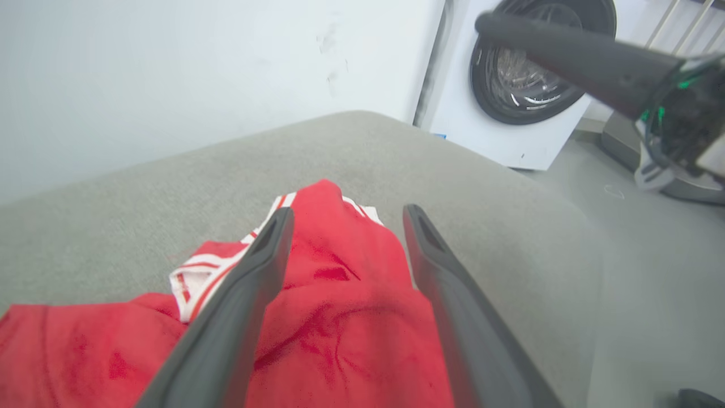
**Point x=539, y=47: more than 60 mm from the lens or not?**
Yep

**the depth at point x=229, y=222 in mm? Leave out the unit.**
250

**For this image, determine the depth of point x=350, y=185. Answer in mm. Leave out the unit.**
325

**Estimate the distance between the camera and point x=274, y=243. Answer in mm. Leave out the unit.**
87

**How far away from the viewer does point x=141, y=37 sit in mm? Leave out the unit.**
417

**Camera distance of point x=524, y=298 in mm? Leave out the unit.**
259

**Say whether point x=549, y=205 is located less than 600 mm from the camera that shot this.**
Yep

